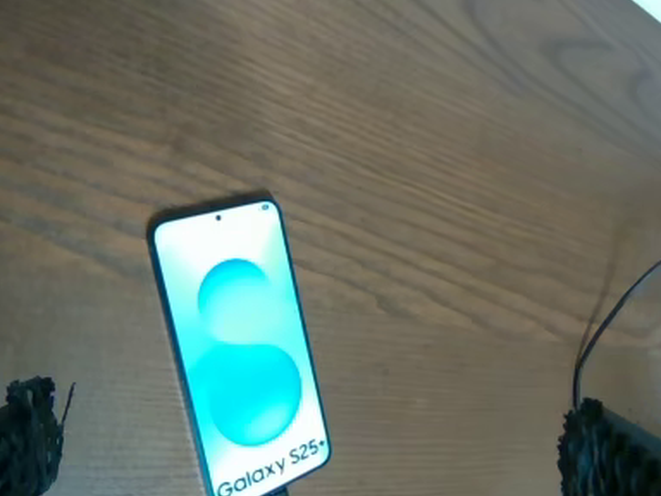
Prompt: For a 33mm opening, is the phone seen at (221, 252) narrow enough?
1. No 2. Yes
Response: 1

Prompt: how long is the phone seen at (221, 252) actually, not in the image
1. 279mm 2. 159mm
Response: 2

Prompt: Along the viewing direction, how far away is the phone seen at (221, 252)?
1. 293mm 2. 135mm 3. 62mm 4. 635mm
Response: 1

